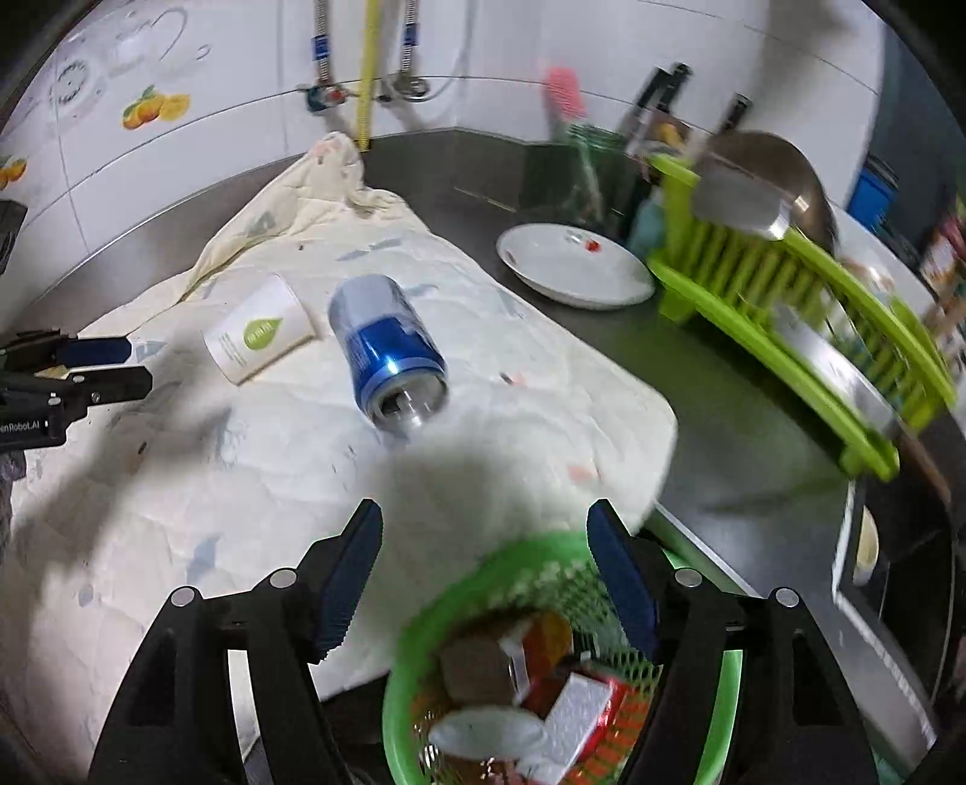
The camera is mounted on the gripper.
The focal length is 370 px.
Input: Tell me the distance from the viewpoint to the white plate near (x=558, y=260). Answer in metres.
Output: 0.434 m
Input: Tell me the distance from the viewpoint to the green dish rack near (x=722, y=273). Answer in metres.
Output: 0.301 m
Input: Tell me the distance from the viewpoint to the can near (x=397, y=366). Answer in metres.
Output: 0.214 m
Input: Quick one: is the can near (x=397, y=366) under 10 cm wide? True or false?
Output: true
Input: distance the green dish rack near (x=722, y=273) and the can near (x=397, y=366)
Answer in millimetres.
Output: 328 mm
